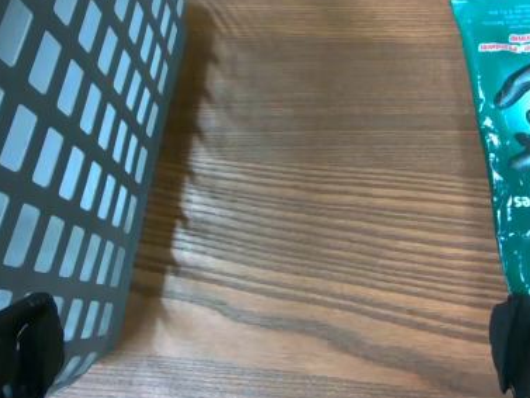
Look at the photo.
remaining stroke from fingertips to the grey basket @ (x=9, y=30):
11 centimeters
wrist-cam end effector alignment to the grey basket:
Left: 11 centimeters; up: 4 centimeters
